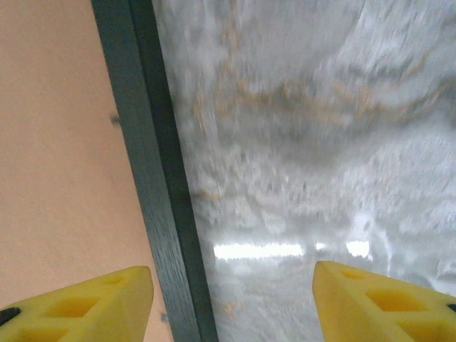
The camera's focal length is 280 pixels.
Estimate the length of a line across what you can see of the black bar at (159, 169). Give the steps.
True span ~ 2.8 cm
Edge pixels: (133, 175), (183, 164)
Span in pixels = sqrt((183 - 133)**2 + (175 - 164)**2) = 51 px
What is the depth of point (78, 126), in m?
0.168
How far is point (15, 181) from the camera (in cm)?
19.1
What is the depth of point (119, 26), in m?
0.125
